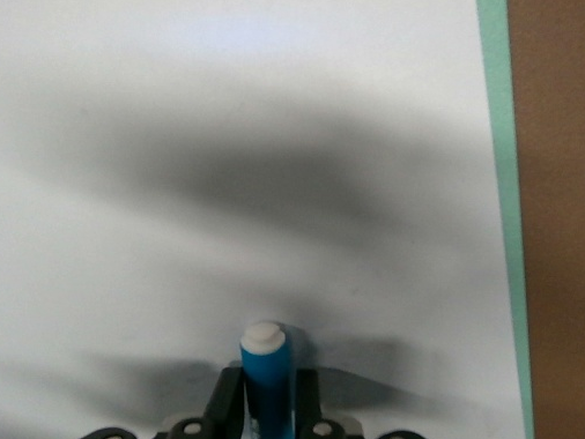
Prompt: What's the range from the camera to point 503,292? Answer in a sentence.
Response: Looking through the camera, point 503,292 is about 6.0 in away.

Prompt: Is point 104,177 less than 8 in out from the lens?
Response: yep

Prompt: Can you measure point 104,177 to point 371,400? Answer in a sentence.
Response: Between point 104,177 and point 371,400, the distance is 4.8 in.

